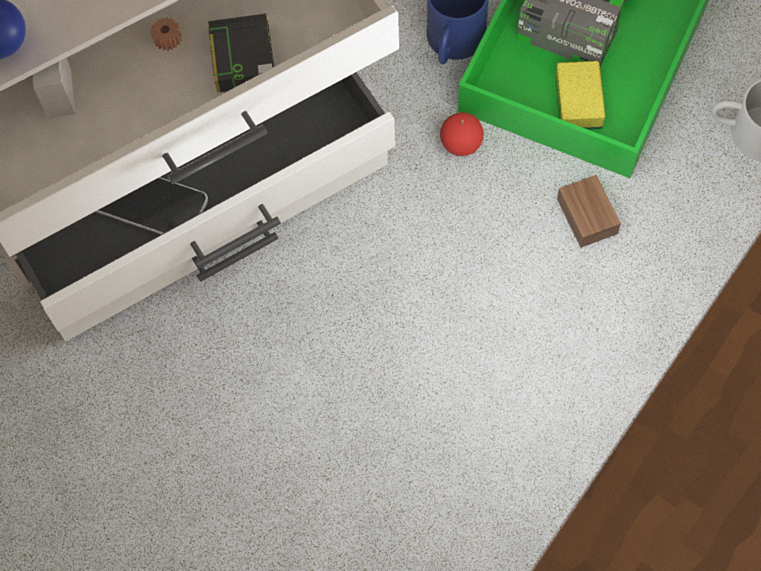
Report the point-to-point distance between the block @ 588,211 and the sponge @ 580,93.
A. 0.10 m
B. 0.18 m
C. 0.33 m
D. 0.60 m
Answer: B
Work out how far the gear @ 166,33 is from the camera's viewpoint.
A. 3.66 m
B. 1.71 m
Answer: B
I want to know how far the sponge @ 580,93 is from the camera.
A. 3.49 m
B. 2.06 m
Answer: B
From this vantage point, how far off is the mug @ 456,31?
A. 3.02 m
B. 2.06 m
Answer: B
